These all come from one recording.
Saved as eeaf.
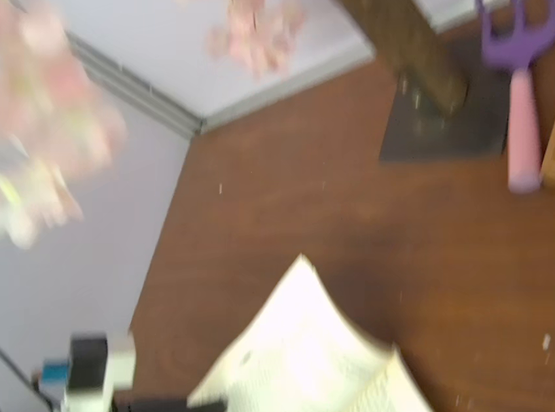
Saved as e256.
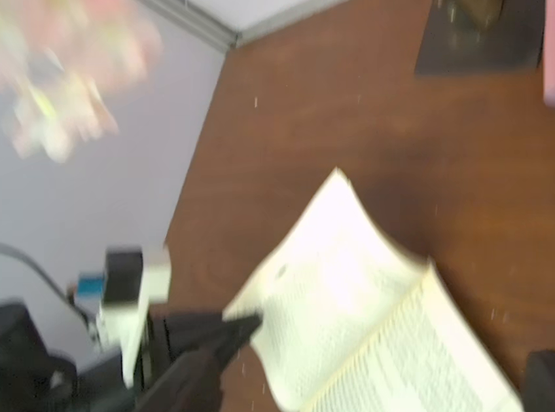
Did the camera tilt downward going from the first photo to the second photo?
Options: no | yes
yes
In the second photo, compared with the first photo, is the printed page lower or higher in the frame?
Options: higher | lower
higher
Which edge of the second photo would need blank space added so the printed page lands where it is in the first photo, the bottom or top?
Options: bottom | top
top
